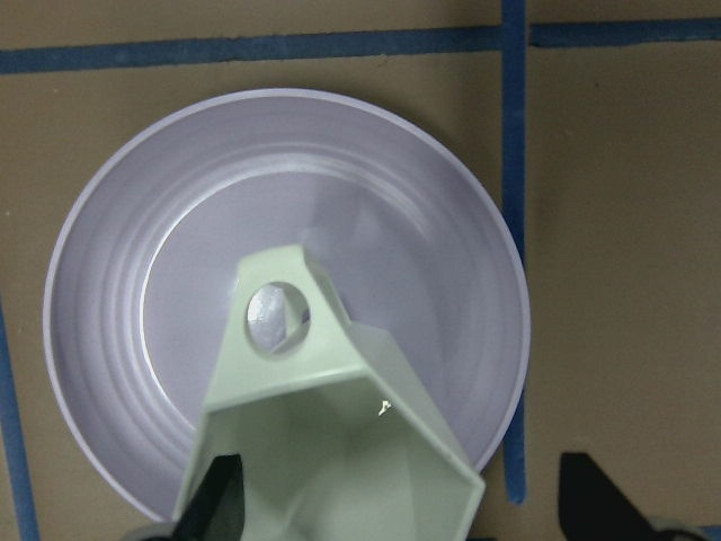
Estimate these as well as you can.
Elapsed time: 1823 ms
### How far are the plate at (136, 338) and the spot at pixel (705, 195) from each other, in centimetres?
26.0 centimeters.

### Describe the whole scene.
A round, pale purple plate sits on a brown surface crossed by strips of blue tape. A pale green, angular plastic piece with an open hollow and a round hole is in front of it. Dark gripper tips show at the bottom edge of the view.

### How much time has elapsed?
The elapsed time is 1823 ms.

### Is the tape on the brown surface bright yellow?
No, it's blue.

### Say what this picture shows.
A pale green plastic object with a round hole in it is over a round lilac plate on a brown surface marked with blue tape.

